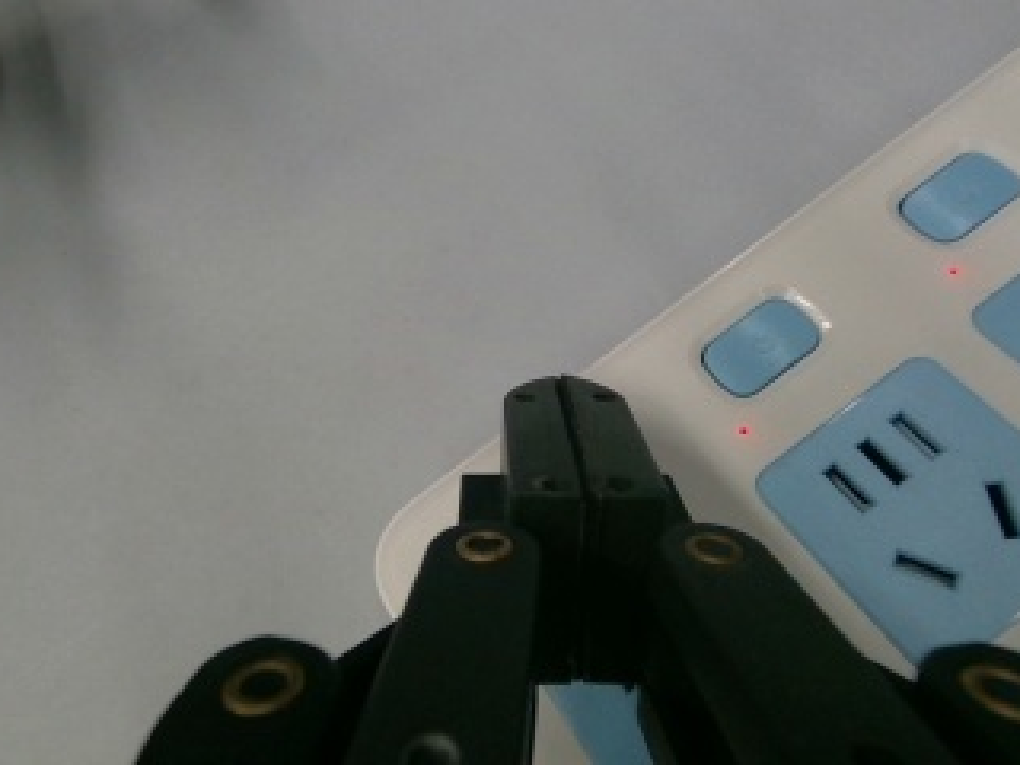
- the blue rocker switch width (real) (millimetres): 10
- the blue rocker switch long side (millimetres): 18
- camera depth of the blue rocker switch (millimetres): 113
